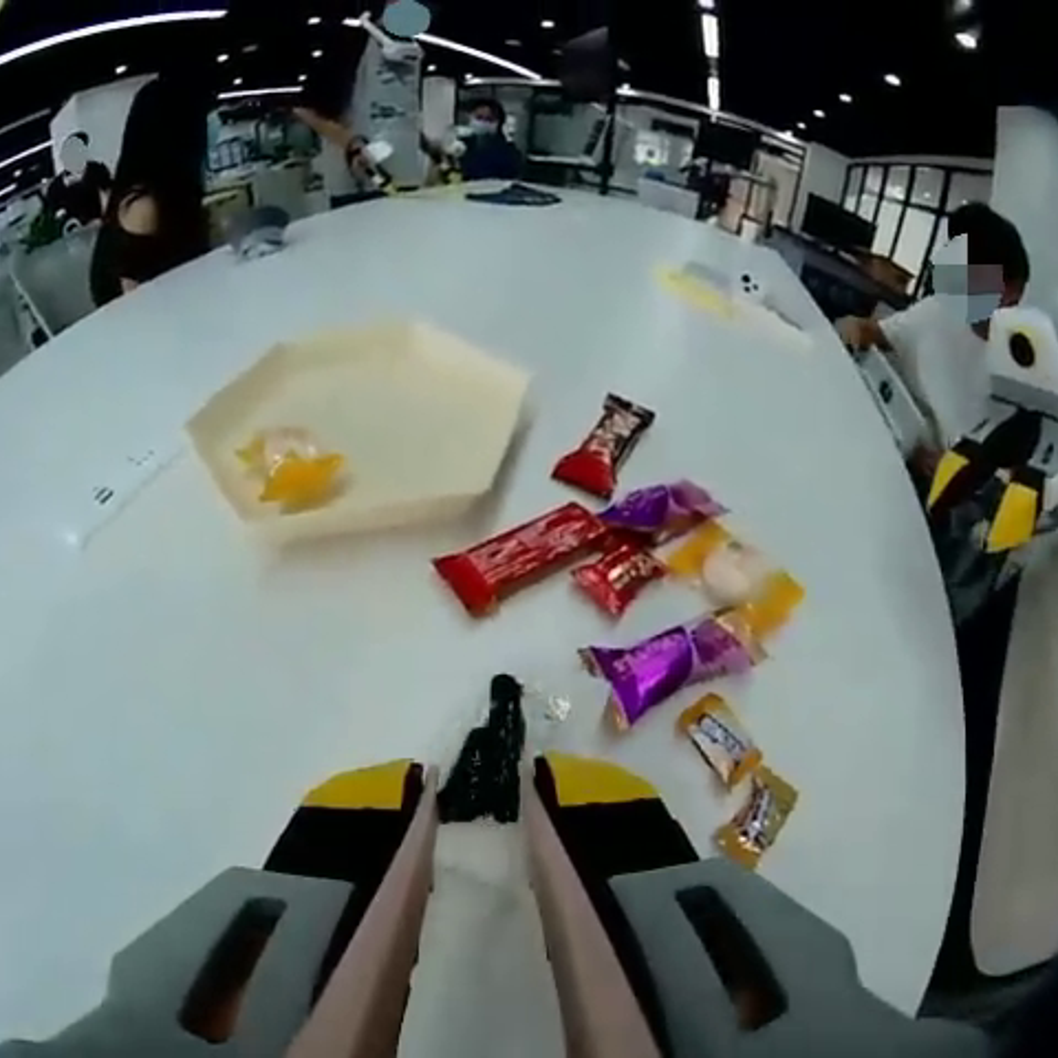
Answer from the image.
Q1. How wide does the red snack wrapper at x=521, y=556 measure? Reply in plain English.
A1. The estimated width of the red snack wrapper at x=521, y=556 is 22mm.

Q2. closer one? the red snack wrapper at x=521, y=556 / the white power strip at x=117, y=486
Reply in plain English.
A2. Weighing the red snack wrapper at x=521, y=556 against the white power strip at x=117, y=486 for camera distance, the nearer is the red snack wrapper.

Q3. i need the depth for the hexagonal tray
Reply in plain English.
A3. The estimated depth of the hexagonal tray from the camera is 249mm.

